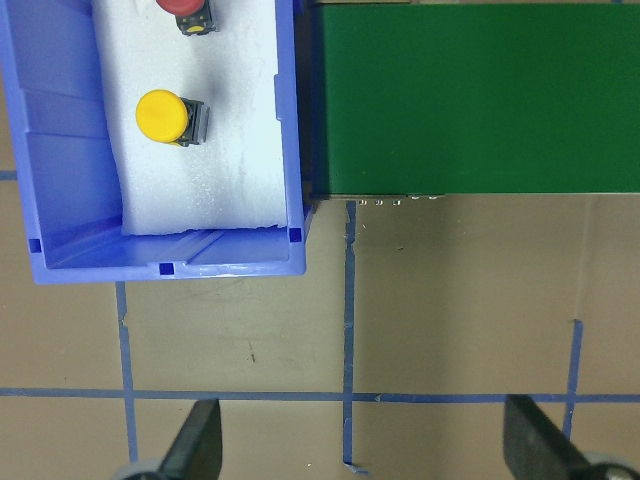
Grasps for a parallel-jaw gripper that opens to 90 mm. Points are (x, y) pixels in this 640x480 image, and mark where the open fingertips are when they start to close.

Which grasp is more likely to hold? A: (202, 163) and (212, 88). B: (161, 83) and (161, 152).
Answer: B

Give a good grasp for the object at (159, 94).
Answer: [[168, 156], [179, 81]]

